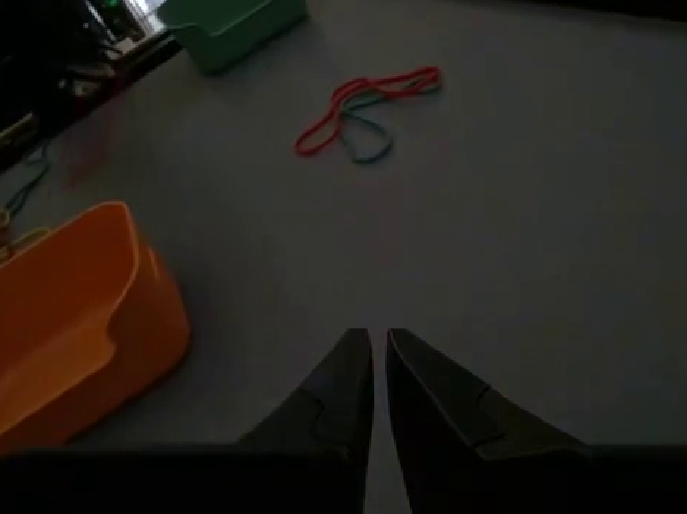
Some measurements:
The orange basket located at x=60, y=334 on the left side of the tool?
Yes.
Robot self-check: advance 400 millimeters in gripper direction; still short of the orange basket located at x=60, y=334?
No.
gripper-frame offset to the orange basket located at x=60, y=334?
Left: 188 millimeters / down: 91 millimeters / forward: 171 millimeters.
